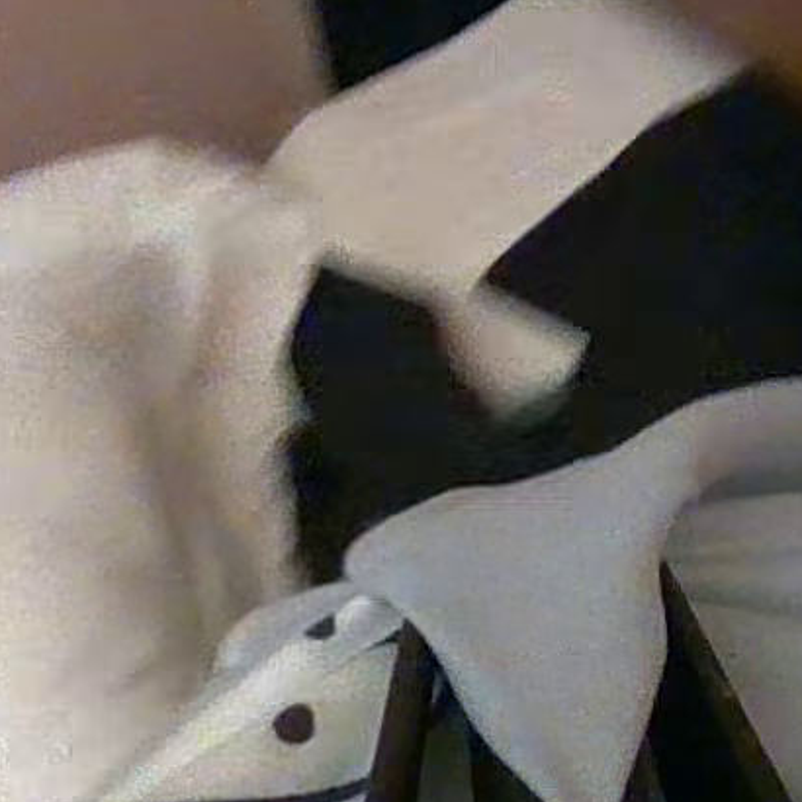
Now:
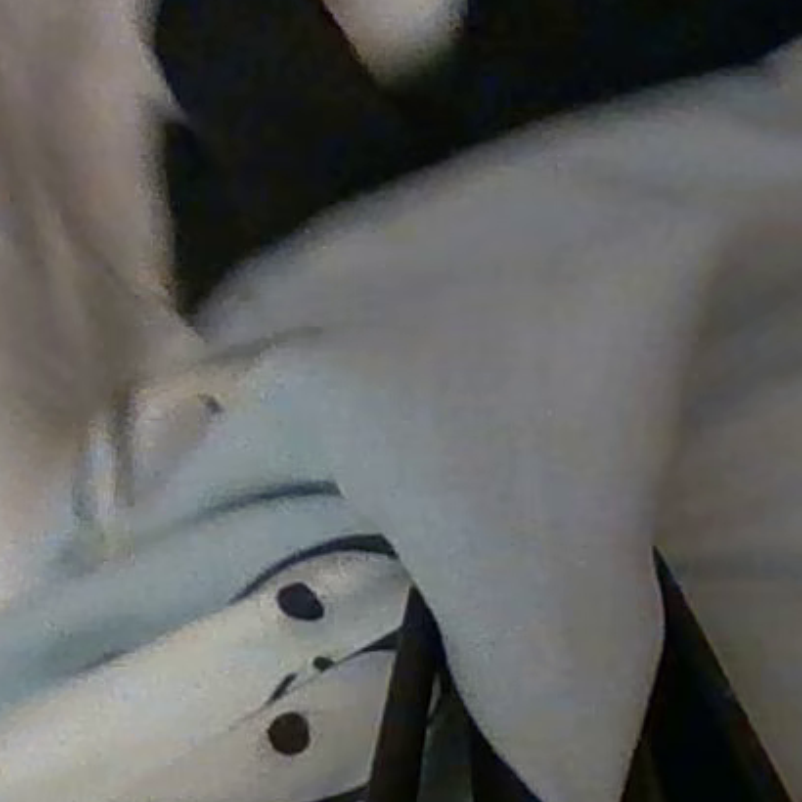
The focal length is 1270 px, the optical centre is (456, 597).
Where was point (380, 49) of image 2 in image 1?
[499, 393]
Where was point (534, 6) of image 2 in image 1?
[638, 367]
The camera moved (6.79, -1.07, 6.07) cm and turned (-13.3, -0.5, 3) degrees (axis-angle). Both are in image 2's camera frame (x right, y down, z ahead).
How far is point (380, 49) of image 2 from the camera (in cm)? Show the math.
Same point in image 1: (499, 393)
Lens distortion: small
Corrected for the turn = (499, 393) rotated by (13.3, 0.5, -3) degrees = (494, 70)
Shift in x = 494 - 380 = 114 px
Pixels from centre = 494 - 456 = 38 px
Depth = (focal length · move right - pixels from centre · move ahead) / shift = (1270 · 6.79 - 38 · 6.07) / 114 = (8623.3 - 230.66) / 114 = 8392.64 / 114 = 73.6 cm
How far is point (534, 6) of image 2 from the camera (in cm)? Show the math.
Same point in image 1: (638, 367)
Lens distortion: small
Corrected for the turn = (638, 367) rotated by (13.3, 0.5, -3) degrees = (642, 32)
Shift in x = 642 - 534 = 108 px
Pixels from centre = 642 - 456 = 186 px
Depth = (focal length · move right - pixels from centre · move ahead) / shift = (1270 · 6.79 - 186 · 6.07) / 108 = (8623.3 - 1129.02) / 108 = 7494.28 / 108 = 69.4 cm
